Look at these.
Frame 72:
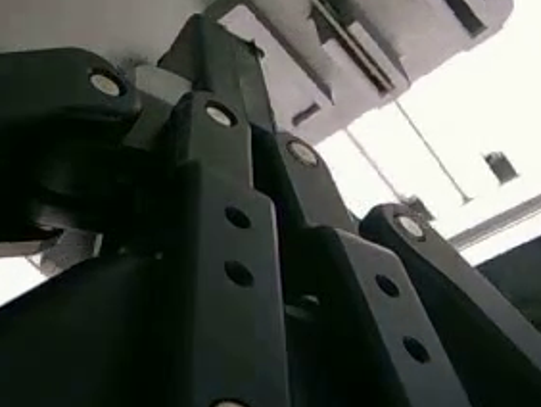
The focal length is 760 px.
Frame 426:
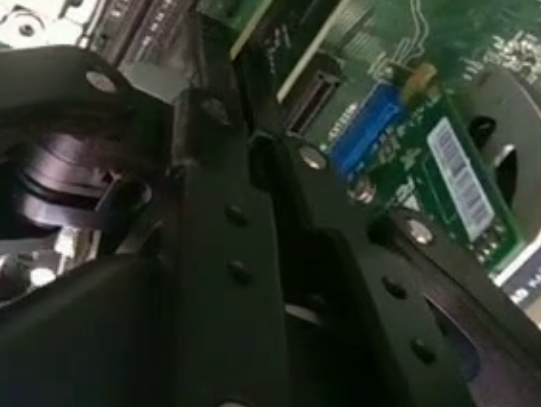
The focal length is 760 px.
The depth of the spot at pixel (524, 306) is 0.155 metres.
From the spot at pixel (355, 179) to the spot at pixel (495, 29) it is 0.051 metres.
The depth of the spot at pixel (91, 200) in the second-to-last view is 0.112 metres.
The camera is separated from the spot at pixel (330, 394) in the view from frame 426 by 0.088 metres.
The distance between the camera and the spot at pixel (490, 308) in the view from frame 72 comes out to 0.117 metres.
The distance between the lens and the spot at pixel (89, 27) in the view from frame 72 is 0.273 metres.
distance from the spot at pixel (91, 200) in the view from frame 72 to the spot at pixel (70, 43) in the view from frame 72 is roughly 0.182 metres
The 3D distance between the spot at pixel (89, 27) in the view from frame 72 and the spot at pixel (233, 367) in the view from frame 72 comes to 0.224 metres.
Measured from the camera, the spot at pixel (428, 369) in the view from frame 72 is 0.089 metres away.
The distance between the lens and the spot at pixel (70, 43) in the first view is 0.276 metres.
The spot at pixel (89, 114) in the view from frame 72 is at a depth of 0.107 metres.
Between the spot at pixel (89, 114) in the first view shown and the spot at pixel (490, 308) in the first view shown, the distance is 0.064 metres.
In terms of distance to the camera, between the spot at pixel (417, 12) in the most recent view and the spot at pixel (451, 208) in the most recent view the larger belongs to the spot at pixel (417, 12) in the most recent view.
